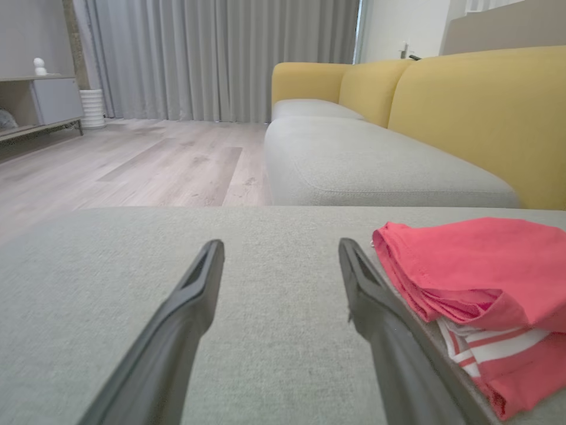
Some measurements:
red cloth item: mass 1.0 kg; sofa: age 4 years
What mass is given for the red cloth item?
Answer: 1.0 kg
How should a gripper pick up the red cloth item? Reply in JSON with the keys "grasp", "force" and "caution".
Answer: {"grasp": "pinch a raised fold of the fabric", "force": "gentle but firm enough that it doesn't slip", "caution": "lift slowly, as the fabric may unfold, and avoid pinching the surface underneath"}
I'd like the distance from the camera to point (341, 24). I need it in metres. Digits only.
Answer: 3.189
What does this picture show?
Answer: A gripper's two dark fingers reach over a grey padded surface with a folded red cloth item on the right, in a room with a yellow-backed sofa, a wooden floor and grey curtains.
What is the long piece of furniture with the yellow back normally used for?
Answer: Sitting or lounging on
